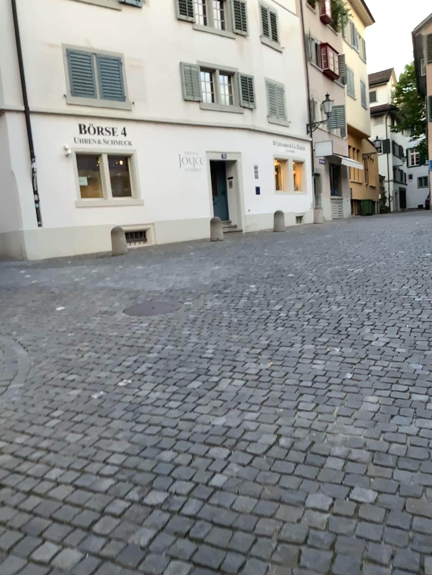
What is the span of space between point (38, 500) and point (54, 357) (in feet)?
7.73

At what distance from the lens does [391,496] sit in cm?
208

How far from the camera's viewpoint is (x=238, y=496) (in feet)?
7.19

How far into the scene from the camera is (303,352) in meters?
3.99

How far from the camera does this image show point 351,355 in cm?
382

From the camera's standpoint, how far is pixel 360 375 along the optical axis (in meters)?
3.40

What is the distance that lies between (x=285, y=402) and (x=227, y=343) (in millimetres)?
1422

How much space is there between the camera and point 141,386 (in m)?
3.62

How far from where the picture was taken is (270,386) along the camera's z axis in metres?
3.38

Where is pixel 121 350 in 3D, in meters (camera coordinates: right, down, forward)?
(-0.89, 0.66, 4.58)

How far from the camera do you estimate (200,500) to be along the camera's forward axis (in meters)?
2.19

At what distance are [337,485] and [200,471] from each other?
673 mm

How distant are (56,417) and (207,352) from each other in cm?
148

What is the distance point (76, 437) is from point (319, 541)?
1.63 m

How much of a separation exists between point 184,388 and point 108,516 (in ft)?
4.58

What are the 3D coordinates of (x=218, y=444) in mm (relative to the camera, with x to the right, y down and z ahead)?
(18, 906, 2656)

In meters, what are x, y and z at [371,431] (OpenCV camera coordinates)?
(0.86, 0.82, 2.63)

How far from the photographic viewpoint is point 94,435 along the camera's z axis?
291 cm
